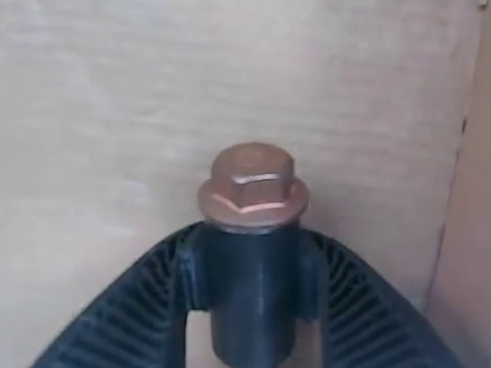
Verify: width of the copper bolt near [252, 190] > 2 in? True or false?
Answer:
False.
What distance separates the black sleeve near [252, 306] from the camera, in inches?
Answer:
4.3 in.
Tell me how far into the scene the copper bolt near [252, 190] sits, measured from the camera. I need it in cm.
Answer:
10.4 cm.
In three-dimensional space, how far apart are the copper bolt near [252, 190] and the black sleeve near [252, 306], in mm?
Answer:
24 mm.
